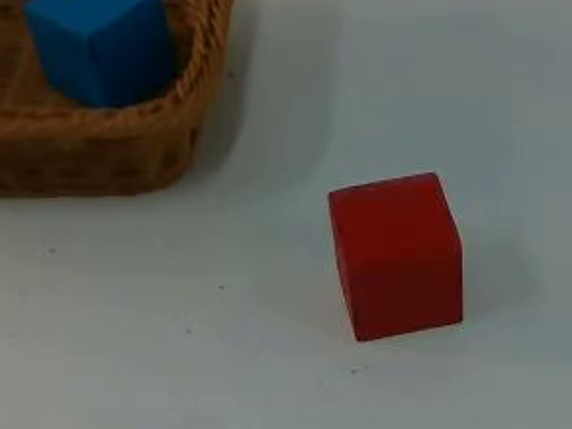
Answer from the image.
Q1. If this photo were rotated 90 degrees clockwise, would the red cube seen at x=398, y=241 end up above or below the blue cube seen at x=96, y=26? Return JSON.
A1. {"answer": "below"}

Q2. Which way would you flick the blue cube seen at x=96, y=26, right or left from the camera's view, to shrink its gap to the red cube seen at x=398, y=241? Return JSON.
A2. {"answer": "right"}

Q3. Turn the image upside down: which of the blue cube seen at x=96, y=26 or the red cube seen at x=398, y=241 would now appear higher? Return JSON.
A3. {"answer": "the red cube"}

